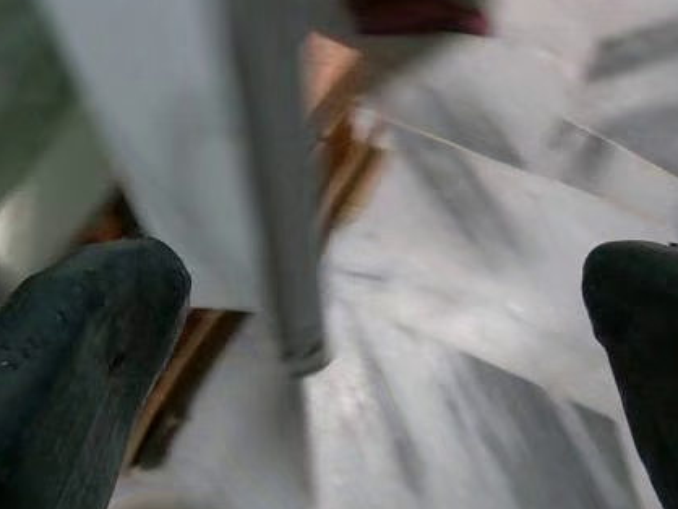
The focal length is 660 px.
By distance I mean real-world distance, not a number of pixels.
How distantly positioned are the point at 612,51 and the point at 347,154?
522 mm

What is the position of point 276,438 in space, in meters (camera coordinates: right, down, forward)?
(-0.075, 0.218, 0.791)

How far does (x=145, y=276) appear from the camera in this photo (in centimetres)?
8.9

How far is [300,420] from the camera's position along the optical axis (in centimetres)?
80.1

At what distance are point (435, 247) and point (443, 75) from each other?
1.058ft

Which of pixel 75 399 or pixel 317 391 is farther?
pixel 317 391

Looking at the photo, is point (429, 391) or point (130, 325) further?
point (429, 391)

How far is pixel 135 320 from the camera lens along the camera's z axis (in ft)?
0.27

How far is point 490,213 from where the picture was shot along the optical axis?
93.8 centimetres

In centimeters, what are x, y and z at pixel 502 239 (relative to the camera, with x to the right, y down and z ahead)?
(22.7, -2.2, 91.9)

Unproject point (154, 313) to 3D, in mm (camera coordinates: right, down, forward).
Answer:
(-25, 8, 91)

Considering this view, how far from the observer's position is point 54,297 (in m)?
0.07

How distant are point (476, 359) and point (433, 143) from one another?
34.0 centimetres

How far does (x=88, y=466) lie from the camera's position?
7.1cm

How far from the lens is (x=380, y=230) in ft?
3.02

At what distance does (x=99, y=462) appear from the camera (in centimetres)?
7.4

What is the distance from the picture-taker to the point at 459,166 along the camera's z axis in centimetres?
97.5

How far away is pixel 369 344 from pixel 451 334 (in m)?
0.11

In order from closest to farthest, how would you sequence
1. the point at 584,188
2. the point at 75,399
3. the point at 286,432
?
the point at 75,399 → the point at 286,432 → the point at 584,188

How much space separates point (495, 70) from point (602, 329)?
1045mm

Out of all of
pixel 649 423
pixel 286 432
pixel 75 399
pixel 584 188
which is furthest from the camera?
pixel 584 188

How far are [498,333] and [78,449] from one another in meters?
0.83
